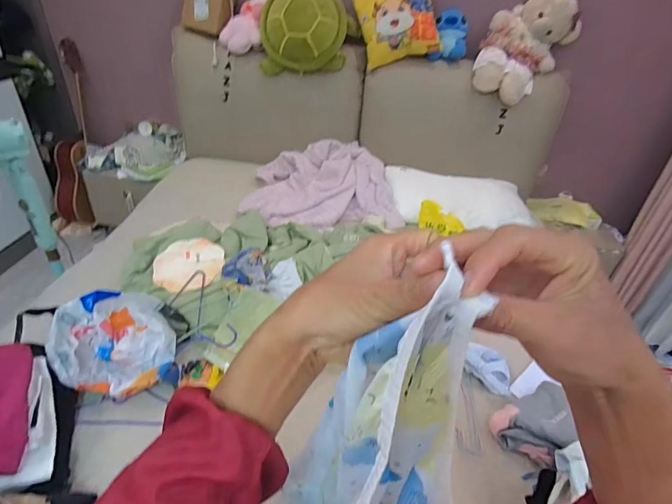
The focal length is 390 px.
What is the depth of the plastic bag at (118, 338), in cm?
89.5
